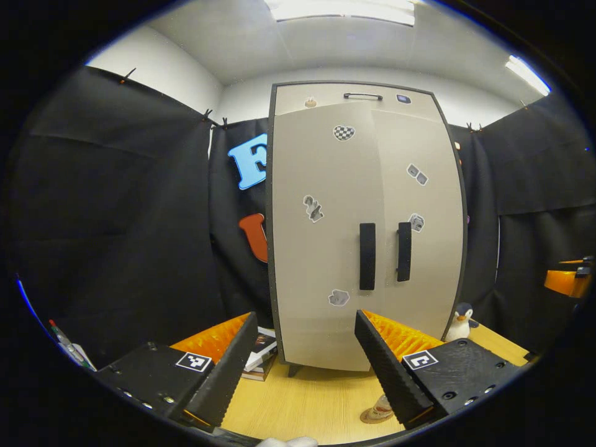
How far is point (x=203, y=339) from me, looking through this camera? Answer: 91 millimetres.
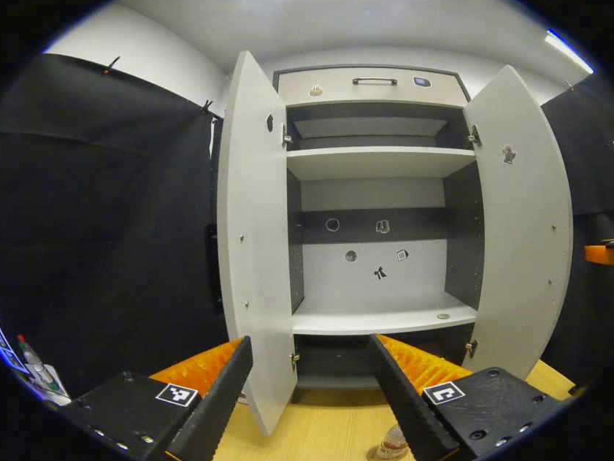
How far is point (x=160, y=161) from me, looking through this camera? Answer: 786 millimetres.
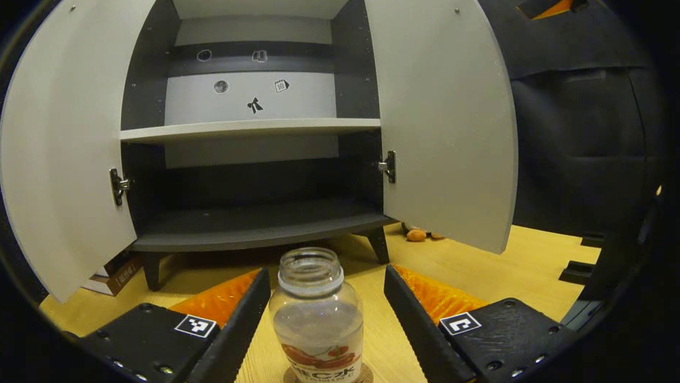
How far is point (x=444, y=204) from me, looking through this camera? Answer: 286 millimetres.
